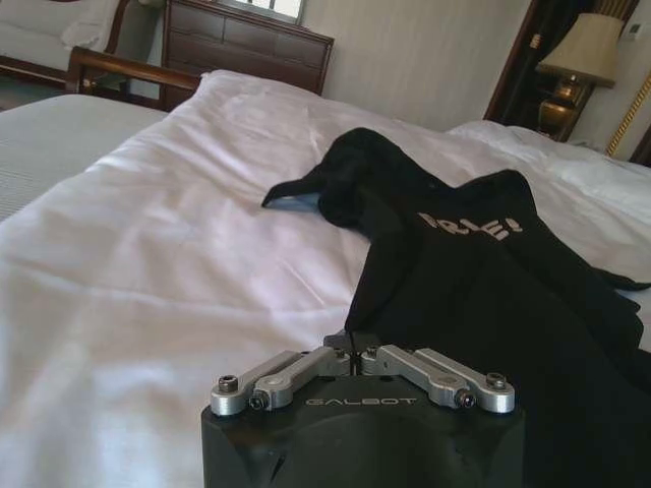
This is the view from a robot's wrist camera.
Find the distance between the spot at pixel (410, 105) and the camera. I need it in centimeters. 354.2 centimeters
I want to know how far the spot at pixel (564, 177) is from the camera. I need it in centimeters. 116.9 centimeters
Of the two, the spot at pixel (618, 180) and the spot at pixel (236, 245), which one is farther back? the spot at pixel (618, 180)
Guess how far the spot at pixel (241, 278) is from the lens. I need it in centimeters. 32.6 centimeters
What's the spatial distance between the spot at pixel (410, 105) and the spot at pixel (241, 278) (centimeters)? 356.3 centimeters
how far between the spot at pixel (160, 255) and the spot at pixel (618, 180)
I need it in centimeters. 115.5 centimeters
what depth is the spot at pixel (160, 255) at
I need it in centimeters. 32.3 centimeters
